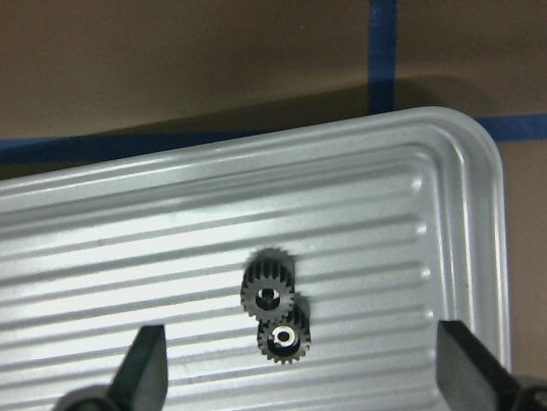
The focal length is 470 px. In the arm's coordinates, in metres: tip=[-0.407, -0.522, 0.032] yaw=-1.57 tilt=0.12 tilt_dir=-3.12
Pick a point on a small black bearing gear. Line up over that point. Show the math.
Small black bearing gear: at (267, 286)
Where the gripper would land: (294, 299)
Offset right in the image ~ -0.010 m
Offset up in the image ~ 0.005 m
Image right, in the arm's axes = (cos(yaw), sin(yaw)) = (cos(-1.57), sin(-1.57)) = (0.001, -1.000)
Image up, in the arm's axes = (-sin(yaw), cos(yaw)) = (1.000, 0.001)
Move = offset right * image right + offset up * image up = -0.010 * (0.001, -1.000) + 0.005 * (1.000, 0.001) = (0.005, 0.010) m
New position = tip + move = (-0.407, -0.522) + (0.005, 0.010) = (-0.402, -0.512) m
Length of the move = sqrt(0.005**2 + 0.010**2) = 0.011 m
Lined up before the move (within 0.02 m)? 0.011 < 0.02, so yes
